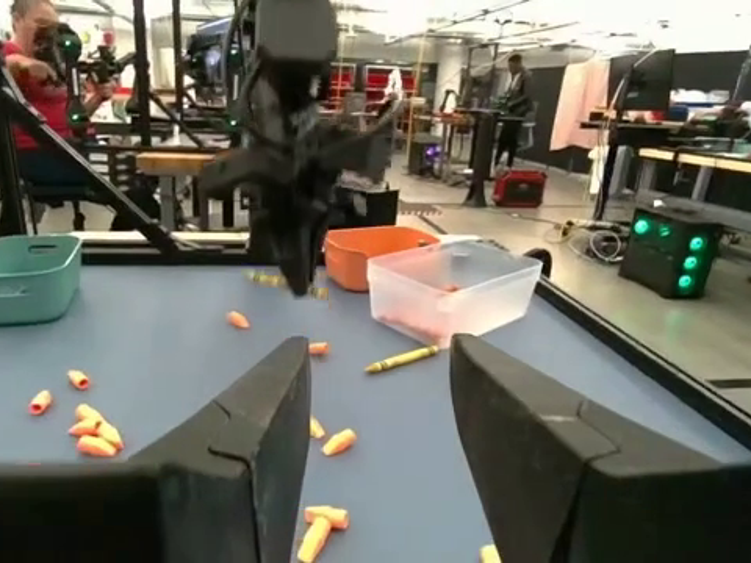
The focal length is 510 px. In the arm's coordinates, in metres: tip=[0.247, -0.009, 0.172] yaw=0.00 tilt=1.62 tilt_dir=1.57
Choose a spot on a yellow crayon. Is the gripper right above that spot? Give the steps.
Yellow crayon: at (424, 352)
Going straight down, the gripper lands: below the picture
Gap right in the picture ~ 0.096 m
Gap up in the picture ~ 0.360 m
Picture right, in the arm's axes = (cos(yaw), sin(yaw)) = (cos(0.00), sin(0.00)) = (1.000, 0.000)
Picture up, in the arm's axes = (-sin(yaw), cos(yaw)) = (0.000, 1.000)
Move = gap right * picture right + gap up * picture up = 0.096 * (1.000, 0.000) + 0.360 * (0.000, 1.000) = (0.096, 0.360) m
Target = tip + move = (0.247, -0.009) + (0.096, 0.360) = (0.343, 0.351) m
Distance to move = sqrt(0.096**2 + 0.360**2) = 0.373 m
Lined up (within 0.02 m)? 0.373 >= 0.02, so no
